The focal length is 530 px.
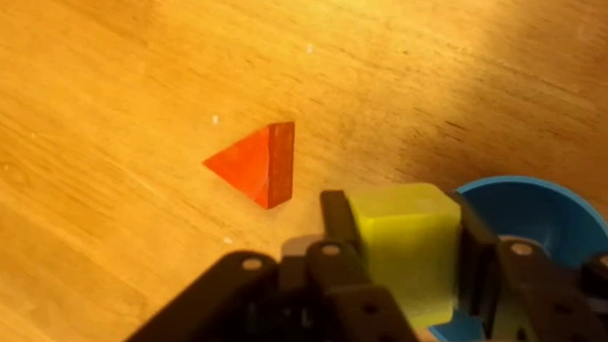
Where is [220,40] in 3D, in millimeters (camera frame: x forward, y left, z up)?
(326, 51, 80)

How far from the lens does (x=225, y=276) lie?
0.370ft

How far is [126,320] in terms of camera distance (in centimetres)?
37.6

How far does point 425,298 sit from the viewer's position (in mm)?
150

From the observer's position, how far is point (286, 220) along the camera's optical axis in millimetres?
323

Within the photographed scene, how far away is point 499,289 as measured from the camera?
118mm

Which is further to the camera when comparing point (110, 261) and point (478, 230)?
point (110, 261)

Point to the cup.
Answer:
(551, 210)

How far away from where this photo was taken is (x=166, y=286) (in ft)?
1.183

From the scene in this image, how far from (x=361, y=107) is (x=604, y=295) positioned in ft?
0.651

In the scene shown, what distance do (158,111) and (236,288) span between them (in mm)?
260

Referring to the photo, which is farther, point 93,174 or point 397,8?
point 93,174

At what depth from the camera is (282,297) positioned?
116 millimetres

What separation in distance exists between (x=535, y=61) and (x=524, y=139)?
0.039 metres

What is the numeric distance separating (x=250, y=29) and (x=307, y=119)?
0.065 metres

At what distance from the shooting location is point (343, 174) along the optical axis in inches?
12.09

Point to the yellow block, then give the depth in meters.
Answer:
[410, 250], 0.146 meters

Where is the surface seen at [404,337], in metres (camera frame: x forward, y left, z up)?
(0.088, -0.017, -0.028)
